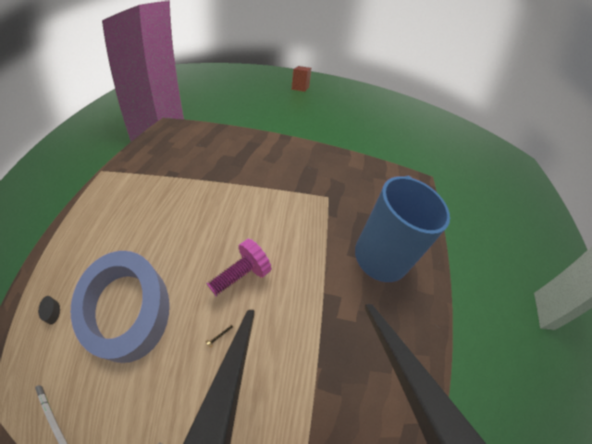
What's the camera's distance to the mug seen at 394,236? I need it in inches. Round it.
~7 inches
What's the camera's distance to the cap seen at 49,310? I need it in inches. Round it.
~6 inches
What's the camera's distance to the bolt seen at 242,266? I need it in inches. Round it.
~8 inches
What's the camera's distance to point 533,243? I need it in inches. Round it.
~59 inches
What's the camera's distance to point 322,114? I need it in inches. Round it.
~97 inches
